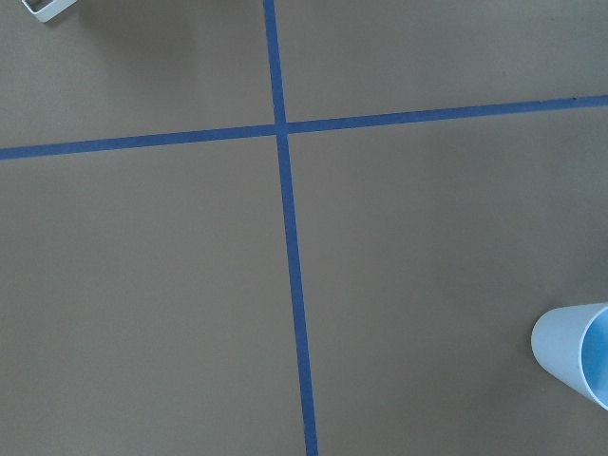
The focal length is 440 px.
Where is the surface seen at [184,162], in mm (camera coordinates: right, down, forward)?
(-104, -59, 384)

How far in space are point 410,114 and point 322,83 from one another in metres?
0.083

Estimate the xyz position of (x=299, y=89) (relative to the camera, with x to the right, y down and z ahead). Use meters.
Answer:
(-0.004, -0.125, 0.392)

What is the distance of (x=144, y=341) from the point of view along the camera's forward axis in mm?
369

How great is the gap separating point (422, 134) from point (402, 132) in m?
0.018

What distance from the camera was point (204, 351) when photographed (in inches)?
14.51

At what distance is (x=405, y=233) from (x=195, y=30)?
259mm

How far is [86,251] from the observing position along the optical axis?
375mm

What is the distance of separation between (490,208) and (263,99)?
8.68 inches

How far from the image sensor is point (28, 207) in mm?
378

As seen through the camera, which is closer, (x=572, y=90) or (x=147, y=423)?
(x=147, y=423)

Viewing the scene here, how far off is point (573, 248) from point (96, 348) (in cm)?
41.4

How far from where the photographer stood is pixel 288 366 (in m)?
0.369

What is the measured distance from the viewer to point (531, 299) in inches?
14.85

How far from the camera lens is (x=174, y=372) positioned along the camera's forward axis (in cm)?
36.7

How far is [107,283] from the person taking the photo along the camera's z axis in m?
0.373

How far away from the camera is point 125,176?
0.382 meters

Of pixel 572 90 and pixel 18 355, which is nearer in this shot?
pixel 18 355

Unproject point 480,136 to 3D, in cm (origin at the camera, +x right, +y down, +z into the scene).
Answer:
(15.5, -8.3, 39.0)

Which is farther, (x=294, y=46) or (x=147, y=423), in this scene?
(x=294, y=46)

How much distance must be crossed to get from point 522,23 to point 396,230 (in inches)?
8.86
